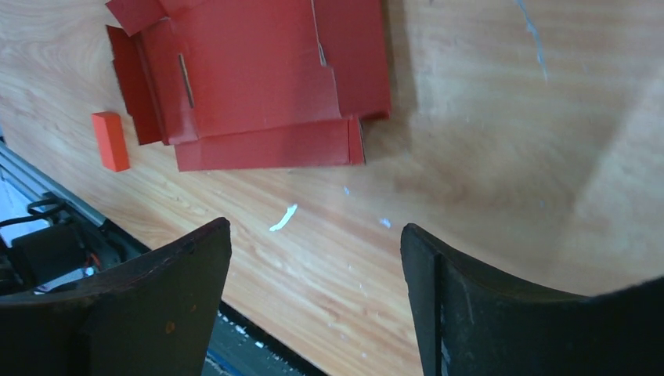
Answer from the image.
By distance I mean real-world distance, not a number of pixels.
Q: Kindly provide the distance between the spot at [185, 129] and the spot at [562, 230]. A rough figure will do.
A: 0.22 meters
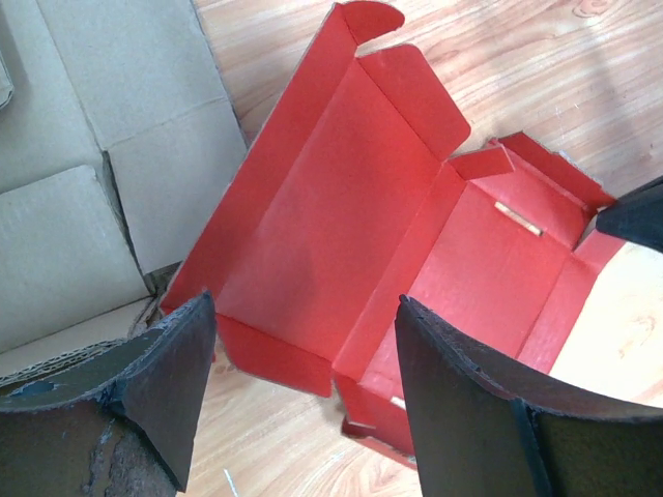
Q: Kindly provide the distance between the spot at [654, 319] and the spot at [79, 245]. A rough figure will do.
A: 0.33 meters
